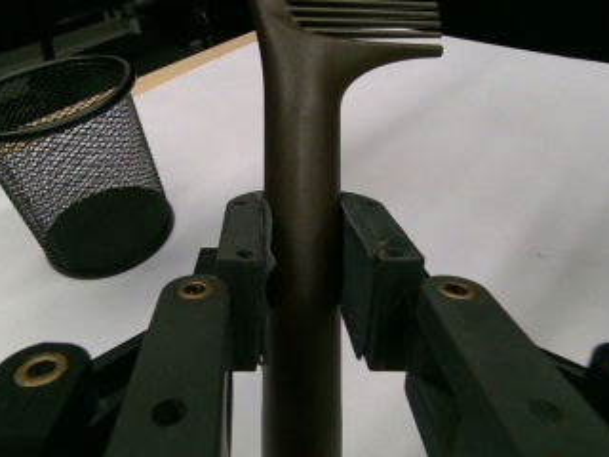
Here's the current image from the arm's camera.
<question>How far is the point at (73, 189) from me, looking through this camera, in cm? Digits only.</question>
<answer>19.4</answer>
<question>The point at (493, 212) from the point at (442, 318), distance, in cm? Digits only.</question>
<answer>22.3</answer>
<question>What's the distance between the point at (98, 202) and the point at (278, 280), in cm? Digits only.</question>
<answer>15.4</answer>
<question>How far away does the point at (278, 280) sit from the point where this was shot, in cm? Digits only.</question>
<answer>9.2</answer>
